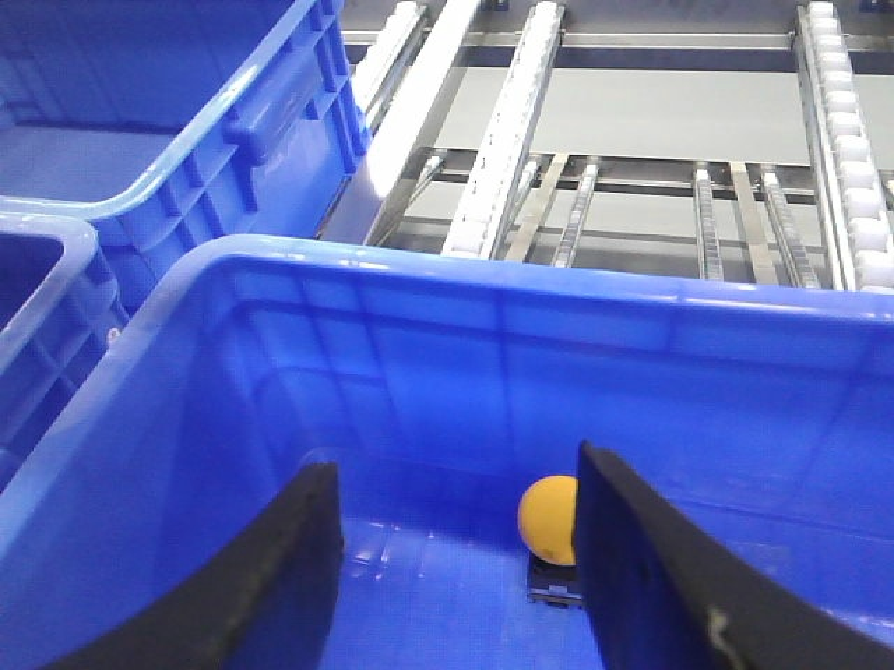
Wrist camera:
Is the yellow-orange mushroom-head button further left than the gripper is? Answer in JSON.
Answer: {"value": false}
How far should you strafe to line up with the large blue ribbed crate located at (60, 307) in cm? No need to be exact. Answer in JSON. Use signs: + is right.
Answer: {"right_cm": -17}
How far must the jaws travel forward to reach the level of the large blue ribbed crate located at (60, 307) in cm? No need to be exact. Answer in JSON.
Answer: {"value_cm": 18}
